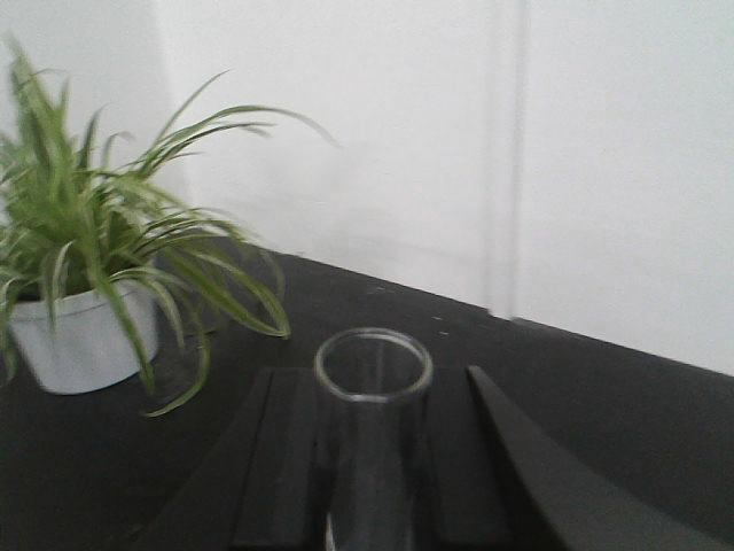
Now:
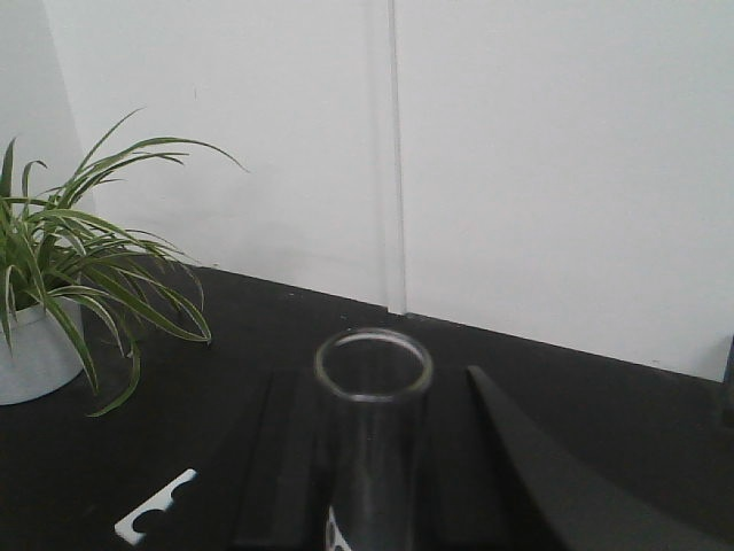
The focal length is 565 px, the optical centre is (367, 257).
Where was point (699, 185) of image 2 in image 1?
out of view
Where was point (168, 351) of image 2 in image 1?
[241, 346]
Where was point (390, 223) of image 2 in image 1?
[501, 210]
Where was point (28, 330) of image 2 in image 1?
[91, 314]
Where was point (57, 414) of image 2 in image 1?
[118, 409]
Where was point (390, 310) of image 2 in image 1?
[493, 313]
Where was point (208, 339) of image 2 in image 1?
[285, 334]
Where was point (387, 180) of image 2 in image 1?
[499, 158]
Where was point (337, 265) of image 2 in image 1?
[434, 258]
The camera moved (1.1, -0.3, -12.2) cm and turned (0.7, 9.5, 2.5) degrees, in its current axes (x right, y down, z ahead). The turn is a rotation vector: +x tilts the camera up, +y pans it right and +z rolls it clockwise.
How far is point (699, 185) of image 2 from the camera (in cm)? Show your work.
Match in image 1: out of view, so can't triangulate
Depth ≈ 61.8 cm
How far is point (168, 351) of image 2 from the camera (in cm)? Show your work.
Match in image 1: (241, 346)
Lens distortion: small
Corrected for the turn = (241, 346) rotated by (-0.7, -9.5, -2.5) degrees = (142, 366)
Disparity in x = 142 − 168 = -26 px
Pixels from centre = 142 − 367 = -225 px
Depth = (focal length × move right − pixels from centre × move ahead) ÷ disparity = (565 × 1.1 − (-225) × (-12.2)) ÷ (-26) = (621.5 − 2745) ÷ (-26) = -2123.5 ÷ (-26) = 81.7 cm
